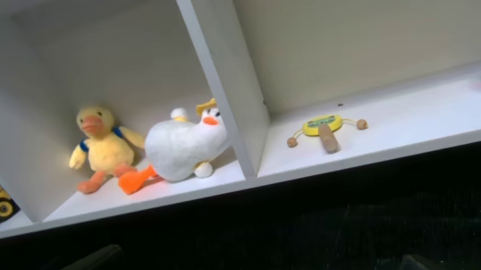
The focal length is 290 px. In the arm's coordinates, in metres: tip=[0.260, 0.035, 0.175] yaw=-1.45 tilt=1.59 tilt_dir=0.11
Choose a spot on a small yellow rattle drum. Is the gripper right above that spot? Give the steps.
Small yellow rattle drum: at (322, 125)
Where the gripper would land: below the image
Offset right in the image ≈ 0.046 m
Offset up in the image ≈ 0.278 m
Image right, in the arm's axes = (cos(yaw), sin(yaw)) = (cos(-1.45), sin(-1.45)) = (0.121, -0.993)
Image up, in the arm's axes = (-sin(yaw), cos(yaw)) = (0.993, 0.121)
Move = offset right * image right + offset up * image up = 0.046 * (0.121, -0.993) + 0.278 * (0.993, 0.121) = (0.282, -0.012) m
Goal = tip + move = (0.260, 0.035) + (0.282, -0.012) = (0.542, 0.023) m
Length of the move = sqrt(0.282^2 + (-0.012)^2) = 0.282 m
Lined up (within 0.02 m)? 0.282 >= 0.02, so no
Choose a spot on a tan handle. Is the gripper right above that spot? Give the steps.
Tan handle: at (330, 142)
Where the gripper would land: below the image
Offset right in the image ≈ 0.047 m
Offset up in the image ≈ 0.234 m
Image right, in the arm's axes = (cos(yaw), sin(yaw)) = (cos(-1.45), sin(-1.45)) = (0.121, -0.993)
Image up, in the arm's axes = (-sin(yaw), cos(yaw)) = (0.993, 0.121)
Move = offset right * image right + offset up * image up = 0.047 * (0.121, -0.993) + 0.234 * (0.993, 0.121) = (0.238, -0.018) m
Goal = tip + move = (0.260, 0.035) + (0.238, -0.018) = (0.498, 0.017) m
Length of the move = sqrt(0.238^2 + (-0.018)^2) = 0.239 m
Lined up (within 0.02 m)? 0.239 >= 0.02, so no
